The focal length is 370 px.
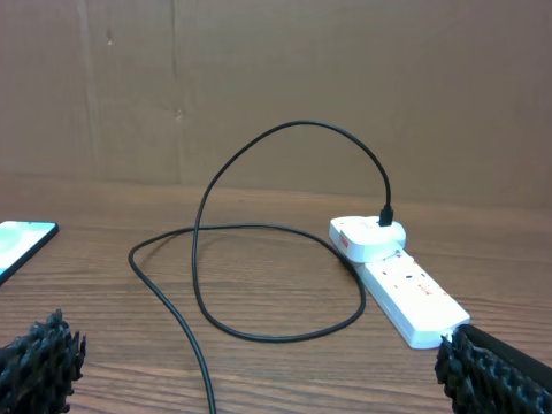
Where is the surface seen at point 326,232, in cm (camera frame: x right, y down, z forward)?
(6.8, 3.5, 50.8)

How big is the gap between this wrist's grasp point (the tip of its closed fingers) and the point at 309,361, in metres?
0.24

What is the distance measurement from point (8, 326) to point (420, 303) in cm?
37.5

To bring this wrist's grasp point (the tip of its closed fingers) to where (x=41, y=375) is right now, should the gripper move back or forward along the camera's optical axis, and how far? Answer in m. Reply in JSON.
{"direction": "back", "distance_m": 0.018}

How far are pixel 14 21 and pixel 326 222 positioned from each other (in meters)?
0.55

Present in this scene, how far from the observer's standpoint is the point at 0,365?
6.8 cm

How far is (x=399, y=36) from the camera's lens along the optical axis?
0.53 metres

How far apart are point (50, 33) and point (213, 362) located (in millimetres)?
539

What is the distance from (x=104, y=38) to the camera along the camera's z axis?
54.7cm

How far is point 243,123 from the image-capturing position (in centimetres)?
58.9

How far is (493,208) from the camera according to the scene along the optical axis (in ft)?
1.99

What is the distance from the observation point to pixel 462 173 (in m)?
0.60

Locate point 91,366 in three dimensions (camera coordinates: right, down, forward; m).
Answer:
(-0.149, 0.128, 0.297)

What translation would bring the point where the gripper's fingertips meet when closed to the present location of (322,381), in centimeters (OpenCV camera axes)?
(3.9, 10.4, 20.1)

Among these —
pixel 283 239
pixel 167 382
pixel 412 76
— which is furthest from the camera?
pixel 412 76

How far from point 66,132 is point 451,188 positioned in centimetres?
64.3

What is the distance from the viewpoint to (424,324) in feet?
1.07

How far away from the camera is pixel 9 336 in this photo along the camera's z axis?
1.044ft

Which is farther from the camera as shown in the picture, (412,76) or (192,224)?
(412,76)

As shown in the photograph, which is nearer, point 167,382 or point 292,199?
point 167,382

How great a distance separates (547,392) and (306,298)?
32.7cm

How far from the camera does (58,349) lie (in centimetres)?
8.3

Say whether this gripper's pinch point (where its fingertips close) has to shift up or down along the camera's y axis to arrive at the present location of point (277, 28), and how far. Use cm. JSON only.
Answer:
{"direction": "up", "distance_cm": 29.0}

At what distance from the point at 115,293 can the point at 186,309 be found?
0.259ft

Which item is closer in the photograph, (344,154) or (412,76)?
(412,76)

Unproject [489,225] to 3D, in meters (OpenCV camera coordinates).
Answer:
(0.314, 0.028, 0.552)

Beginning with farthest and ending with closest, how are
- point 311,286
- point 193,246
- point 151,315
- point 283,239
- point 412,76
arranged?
point 412,76
point 283,239
point 193,246
point 311,286
point 151,315
